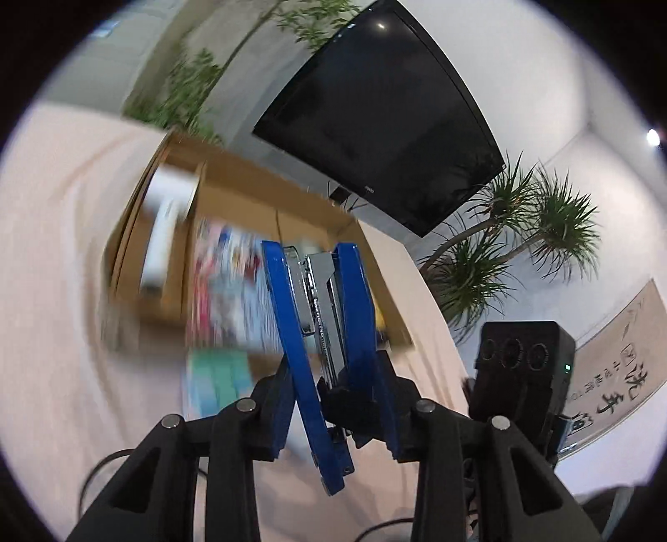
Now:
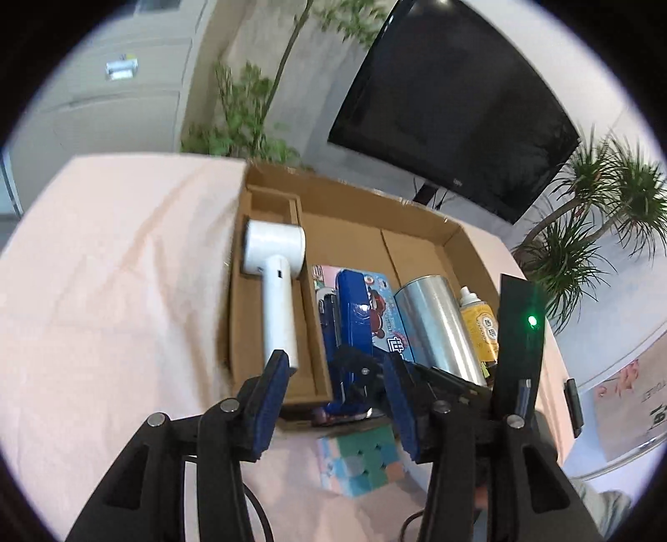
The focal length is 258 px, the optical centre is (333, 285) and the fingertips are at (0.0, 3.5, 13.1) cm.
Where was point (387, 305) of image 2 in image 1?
[262, 264]
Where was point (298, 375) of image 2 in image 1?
[168, 300]
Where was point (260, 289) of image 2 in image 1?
[151, 228]
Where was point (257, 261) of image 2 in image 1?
[154, 202]
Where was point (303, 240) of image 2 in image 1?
[194, 191]
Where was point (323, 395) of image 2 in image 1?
[185, 314]
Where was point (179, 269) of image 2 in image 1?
[94, 211]
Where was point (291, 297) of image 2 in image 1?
[173, 233]
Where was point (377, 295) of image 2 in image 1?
[255, 254]
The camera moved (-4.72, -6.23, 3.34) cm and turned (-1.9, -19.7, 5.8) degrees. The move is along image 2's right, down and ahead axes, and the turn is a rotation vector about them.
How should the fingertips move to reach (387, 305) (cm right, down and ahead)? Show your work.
Same point in image 1: (262, 264)
Lens distortion: small
Corrected for the turn = (262, 264) rotated by (1.9, 19.7, -5.8) degrees = (350, 259)
Parallax in y = 259 − 305 = -46 px
Pixels from centre = 259 − 285 = -26 px
Depth = (focal length × move down − pixels from centre × move ahead) / parallax = (258 × (-6.23) − (-26) × 3.34) / (-46) = (-1607.34 − (-86.84)) / (-46) = -1520.5 / (-46) = 33.1 cm
Right of the camera = (x − centre x) × depth / focal length = (387 − 333) × 33.1 / 258 = 6.9 cm
Down from the camera = (y − centre y) × depth / focal length = (305 − 285) × 33.1 / 258 = 2.6 cm
From the fingertips = (right, down, depth) − fingertips = (6.9, 2.6, 33.1) − (0.0, 3.5, 13.1) = (6.9, -0.9, 20.0) cm
Is that point where the fingertips would close? no
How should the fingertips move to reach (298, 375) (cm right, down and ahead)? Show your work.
Same point in image 1: (168, 300)
Lens distortion: noticeable, but triangulation still works here
Corrected for the turn = (168, 300) rotated by (1.9, 19.7, -5.8) degrees = (276, 300)
Parallax in y = 300 − 375 = -75 px
Pixels from centre = 300 − 285 = 15 px
Depth = (focal length × move down − pixels from centre × move ahead) / parallax = (258 × (-6.23) − 15 × 3.34) / (-75) = (-1607.34 − 50.1) / (-75) = -1657.44 / (-75) = 22.1 cm
Right of the camera ≈ -3.1 cm
Down from the camera ≈ 8.1 cm
From the fingertips = (right, down, depth) − fingertips = (-3.1, 8.1, 22.1) − (0.0, 3.5, 13.1) = (-3.1, 4.6, 9.0) cm
Is that point where the fingertips would close? no
